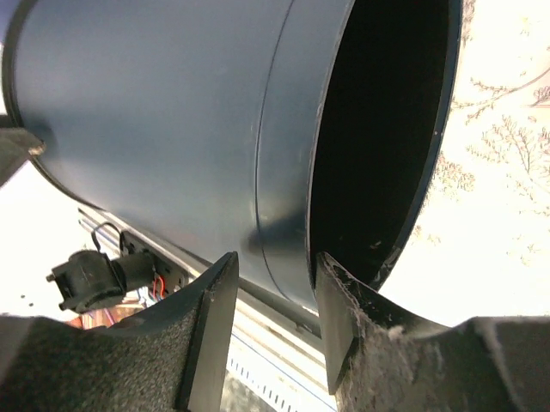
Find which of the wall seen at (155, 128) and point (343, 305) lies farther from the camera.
the wall seen at (155, 128)

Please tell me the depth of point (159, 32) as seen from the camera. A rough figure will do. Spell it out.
six inches

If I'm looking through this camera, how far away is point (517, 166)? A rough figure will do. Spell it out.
ten inches

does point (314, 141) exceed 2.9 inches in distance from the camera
yes

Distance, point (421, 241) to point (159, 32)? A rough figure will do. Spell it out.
eleven inches

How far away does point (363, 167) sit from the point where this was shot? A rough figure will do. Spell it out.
ten inches

